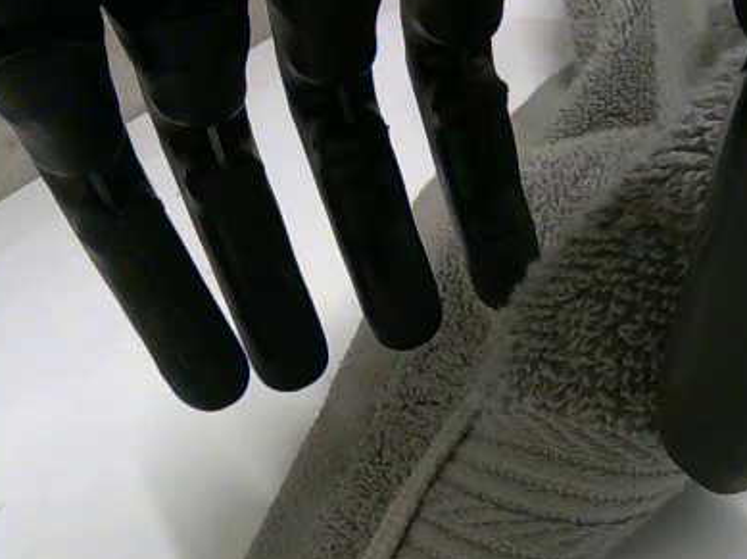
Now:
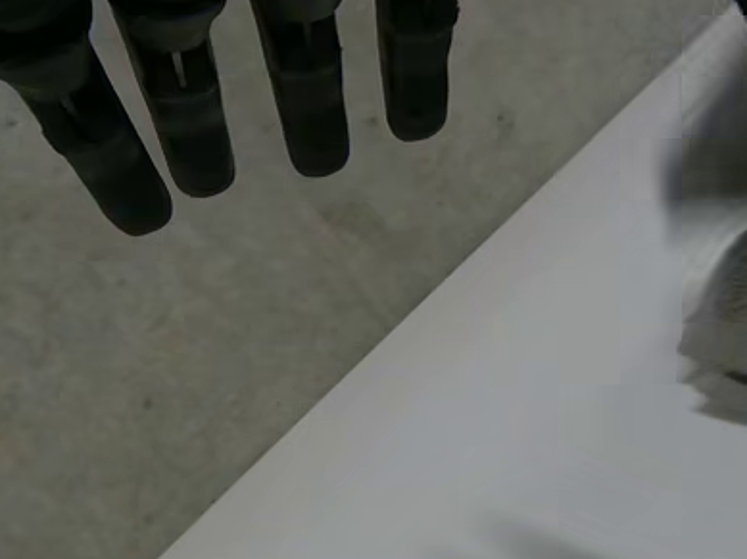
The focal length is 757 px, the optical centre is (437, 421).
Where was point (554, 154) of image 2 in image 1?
out of view
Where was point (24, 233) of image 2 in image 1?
out of view
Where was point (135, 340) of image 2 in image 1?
out of view
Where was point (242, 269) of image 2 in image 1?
out of view
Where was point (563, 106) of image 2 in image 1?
out of view
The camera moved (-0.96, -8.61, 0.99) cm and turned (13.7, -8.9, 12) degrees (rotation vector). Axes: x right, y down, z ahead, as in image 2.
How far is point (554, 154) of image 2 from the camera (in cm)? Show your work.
Same point in image 1: out of view, so can't triangulate
Depth ~ 75.5 cm
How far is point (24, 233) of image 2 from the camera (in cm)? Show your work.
Same point in image 1: out of view, so can't triangulate
Depth ~ 56.3 cm
